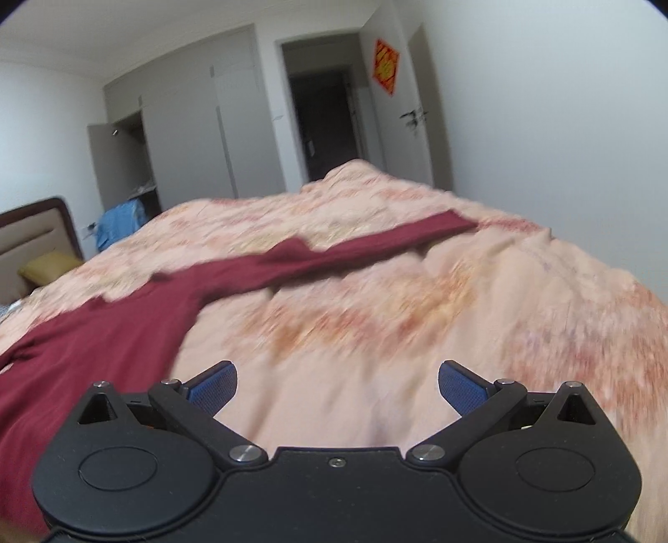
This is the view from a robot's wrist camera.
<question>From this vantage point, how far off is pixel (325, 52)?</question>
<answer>Close to 321.0 centimetres.</answer>
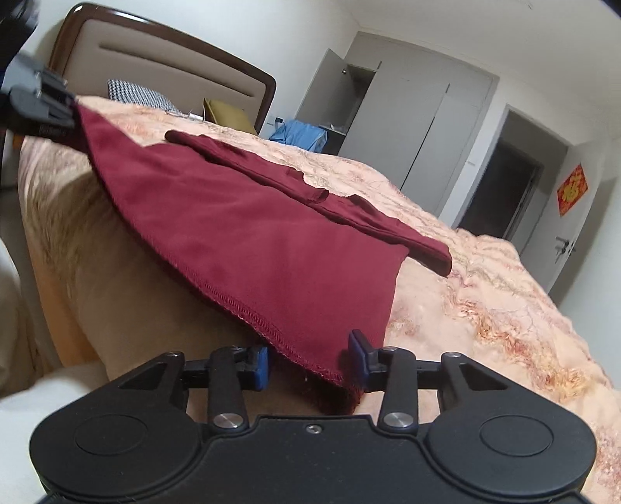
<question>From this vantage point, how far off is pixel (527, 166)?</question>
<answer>Close to 335.3 centimetres.</answer>
